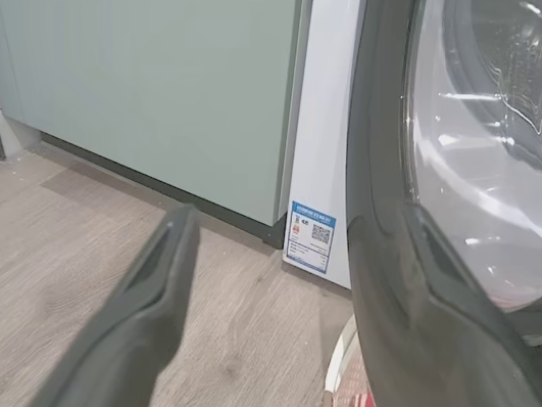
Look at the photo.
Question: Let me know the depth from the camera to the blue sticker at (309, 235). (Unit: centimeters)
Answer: 72.7 centimetres.

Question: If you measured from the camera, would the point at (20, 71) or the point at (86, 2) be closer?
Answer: The point at (86, 2).

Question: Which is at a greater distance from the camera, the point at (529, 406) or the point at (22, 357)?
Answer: The point at (22, 357).

